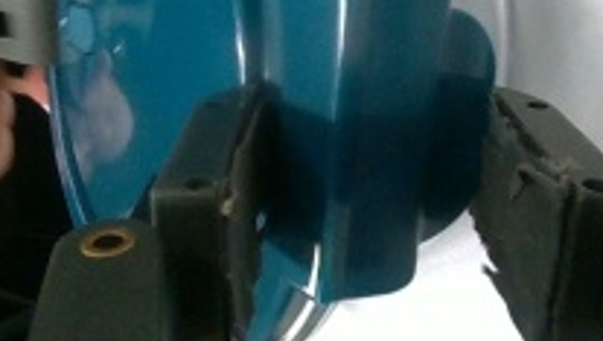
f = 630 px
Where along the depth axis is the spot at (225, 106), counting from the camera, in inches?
Maybe 3.7in.

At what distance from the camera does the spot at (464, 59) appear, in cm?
I'd estimate 10.5cm.

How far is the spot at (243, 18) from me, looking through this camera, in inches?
About 4.0in.

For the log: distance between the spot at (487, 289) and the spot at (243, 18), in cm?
Around 9.2cm, point to point.

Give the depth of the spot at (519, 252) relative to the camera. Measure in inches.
It's roughly 3.3in from the lens.

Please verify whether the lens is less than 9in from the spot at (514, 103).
yes

